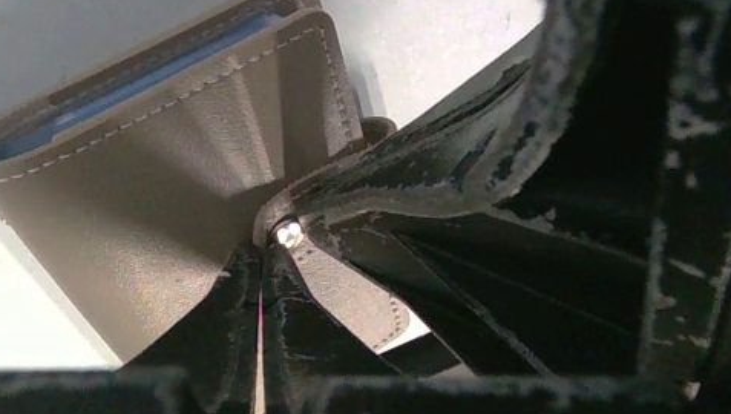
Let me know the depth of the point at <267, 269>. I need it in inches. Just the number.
5.1
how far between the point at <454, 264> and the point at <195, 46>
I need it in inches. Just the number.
2.6
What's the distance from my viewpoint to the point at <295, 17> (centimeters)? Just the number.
12.6
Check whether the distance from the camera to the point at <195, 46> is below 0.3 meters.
Yes.
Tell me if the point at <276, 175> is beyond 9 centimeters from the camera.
Yes.
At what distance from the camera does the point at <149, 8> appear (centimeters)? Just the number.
12.2
